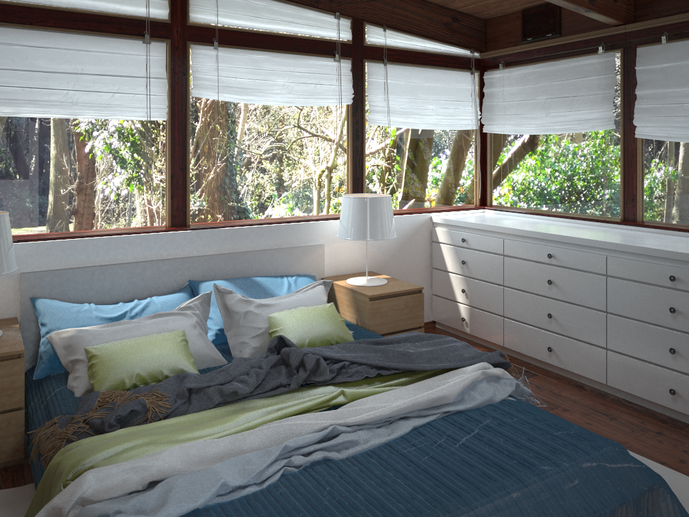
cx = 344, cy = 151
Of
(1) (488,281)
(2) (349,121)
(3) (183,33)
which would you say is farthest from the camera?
(2) (349,121)

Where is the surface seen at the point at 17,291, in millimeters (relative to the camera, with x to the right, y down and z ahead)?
(-1759, 748, 3154)

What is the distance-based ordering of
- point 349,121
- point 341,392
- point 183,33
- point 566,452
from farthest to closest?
point 349,121
point 183,33
point 341,392
point 566,452

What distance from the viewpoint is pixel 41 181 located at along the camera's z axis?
3341 millimetres

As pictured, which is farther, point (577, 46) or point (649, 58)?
point (577, 46)

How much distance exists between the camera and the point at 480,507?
1828 mm

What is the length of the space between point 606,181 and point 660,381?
4.72 feet

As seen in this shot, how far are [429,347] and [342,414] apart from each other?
728 mm

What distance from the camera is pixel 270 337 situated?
315 cm

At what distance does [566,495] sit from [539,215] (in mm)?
2755

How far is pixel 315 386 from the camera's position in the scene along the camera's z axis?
2603 millimetres

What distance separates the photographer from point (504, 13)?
501cm

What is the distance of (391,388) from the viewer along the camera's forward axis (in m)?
2.58

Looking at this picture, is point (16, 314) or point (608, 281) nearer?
point (16, 314)

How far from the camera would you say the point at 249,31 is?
3992 mm

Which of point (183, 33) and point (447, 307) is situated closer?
point (183, 33)

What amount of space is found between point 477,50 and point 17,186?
368 cm

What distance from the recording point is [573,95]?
428 cm

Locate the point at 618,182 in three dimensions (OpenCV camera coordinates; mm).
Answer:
(1903, 215, 4085)

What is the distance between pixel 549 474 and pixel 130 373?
1.77 meters

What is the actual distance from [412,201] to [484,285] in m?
0.91

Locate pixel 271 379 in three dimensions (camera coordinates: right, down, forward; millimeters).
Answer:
(-316, 985, 2544)

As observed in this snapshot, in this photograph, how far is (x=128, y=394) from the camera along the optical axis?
97.3 inches
